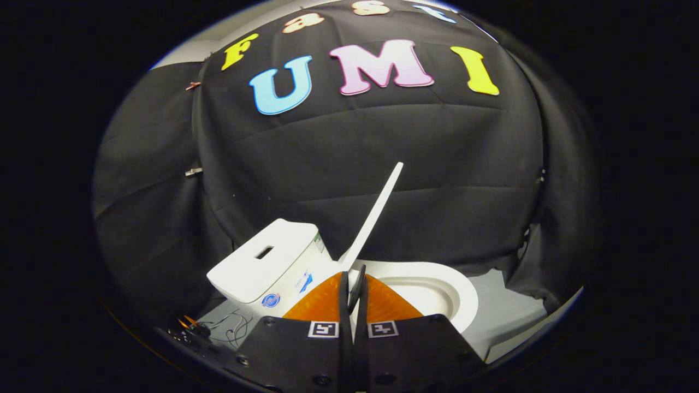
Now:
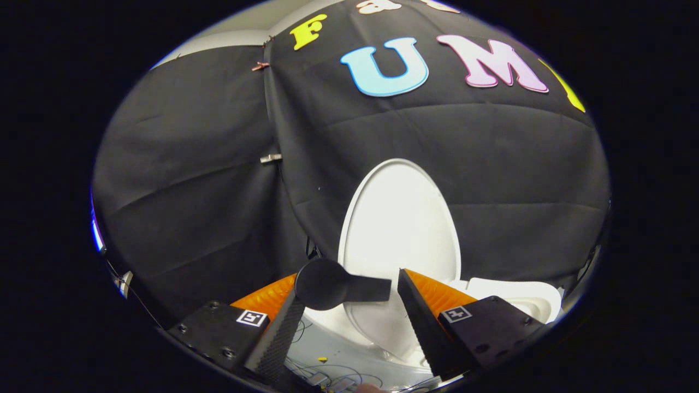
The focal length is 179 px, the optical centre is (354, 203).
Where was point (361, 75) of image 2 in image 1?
[261, 96]
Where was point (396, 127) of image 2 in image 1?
[283, 140]
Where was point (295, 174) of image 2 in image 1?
[213, 185]
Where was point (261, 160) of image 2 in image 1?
[185, 174]
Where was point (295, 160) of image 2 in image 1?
[212, 172]
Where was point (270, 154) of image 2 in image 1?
[193, 168]
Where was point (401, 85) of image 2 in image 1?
[287, 103]
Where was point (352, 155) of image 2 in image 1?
[253, 165]
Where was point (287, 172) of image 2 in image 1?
[207, 183]
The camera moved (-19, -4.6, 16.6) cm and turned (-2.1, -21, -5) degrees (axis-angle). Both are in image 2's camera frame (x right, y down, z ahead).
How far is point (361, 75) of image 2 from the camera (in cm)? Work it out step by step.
Match in image 1: (261, 96)
Lens distortion: too large to triangulate
Estimated depth ≈ 59.3 cm
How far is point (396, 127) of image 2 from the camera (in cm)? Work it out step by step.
Match in image 1: (283, 140)
Lens distortion: too large to triangulate
Estimated depth ≈ 65.4 cm
